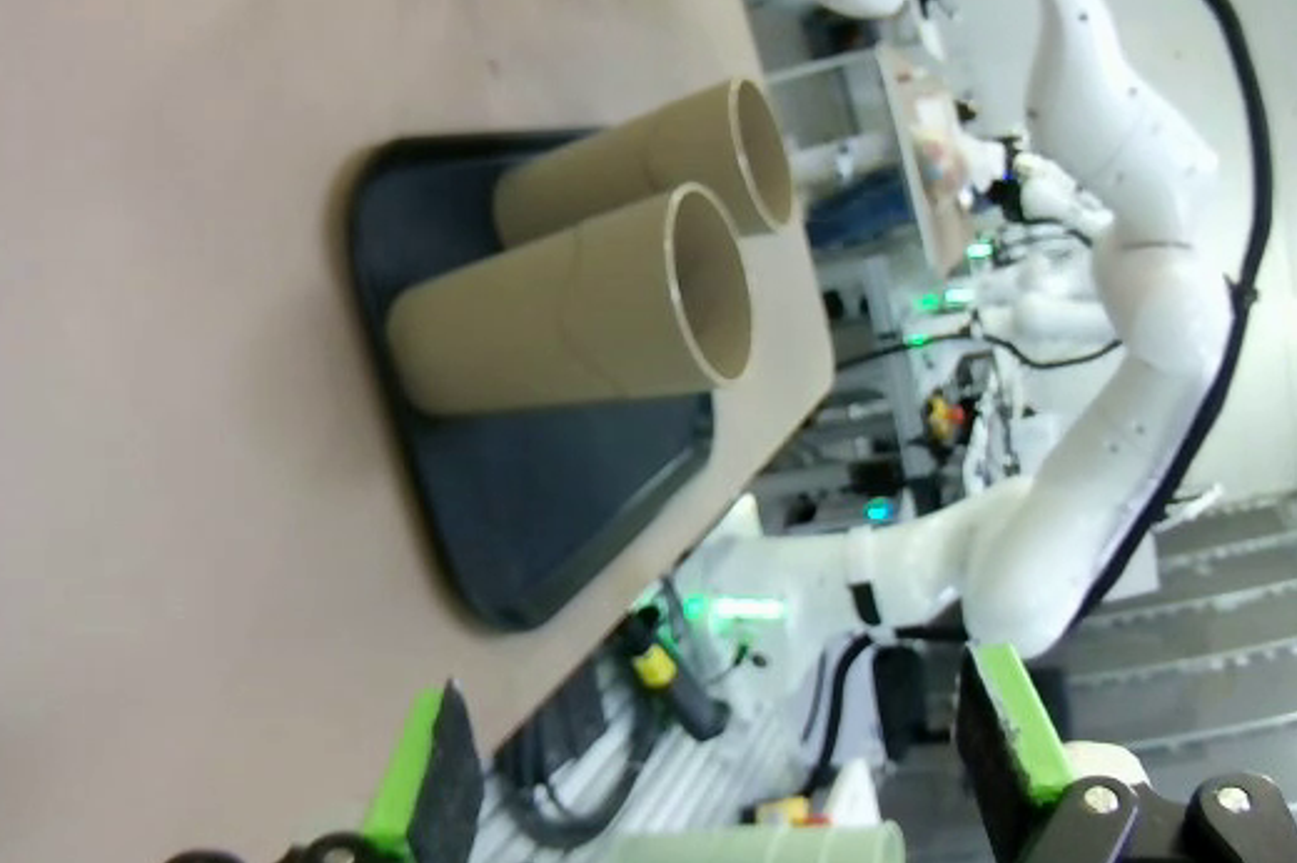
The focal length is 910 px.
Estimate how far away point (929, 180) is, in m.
2.026
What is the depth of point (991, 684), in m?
0.106
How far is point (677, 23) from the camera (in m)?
0.828
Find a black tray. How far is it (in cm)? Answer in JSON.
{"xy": [535, 495], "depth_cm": 50.6}
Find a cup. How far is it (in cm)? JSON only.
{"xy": [629, 303], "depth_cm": 34.5}
